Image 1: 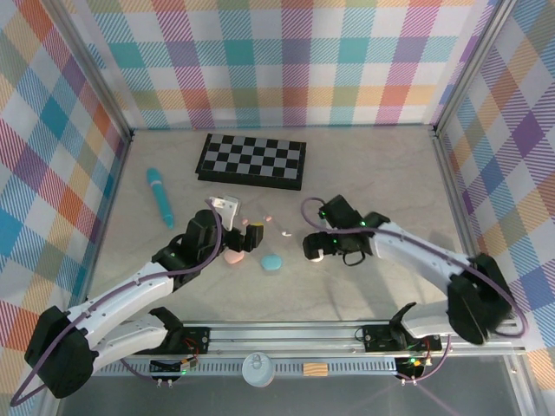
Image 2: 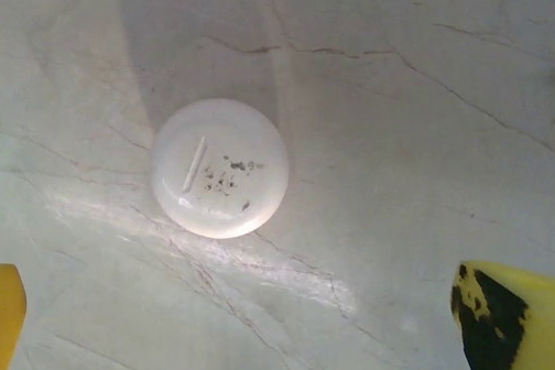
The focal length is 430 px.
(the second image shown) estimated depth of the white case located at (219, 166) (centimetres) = 14.5
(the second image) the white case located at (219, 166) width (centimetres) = 4.8
